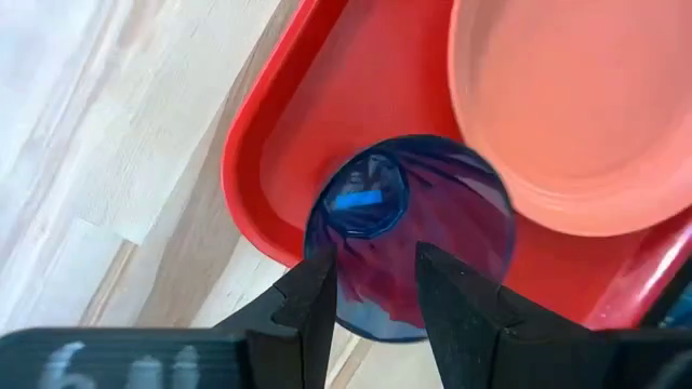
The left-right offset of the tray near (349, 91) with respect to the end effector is 10 millimeters to the left.
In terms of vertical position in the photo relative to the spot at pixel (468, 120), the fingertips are further down.
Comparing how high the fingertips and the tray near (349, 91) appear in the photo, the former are lower.
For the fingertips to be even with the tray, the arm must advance 153 millimeters.
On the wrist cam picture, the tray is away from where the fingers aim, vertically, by 42 millimeters up.
